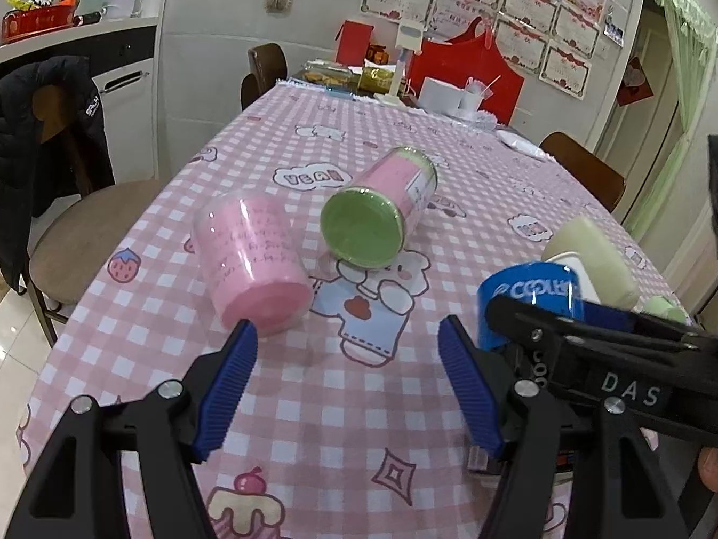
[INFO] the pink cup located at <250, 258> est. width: 0.06 m
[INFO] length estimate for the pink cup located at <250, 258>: 0.09 m
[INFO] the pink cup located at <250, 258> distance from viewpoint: 0.16 m
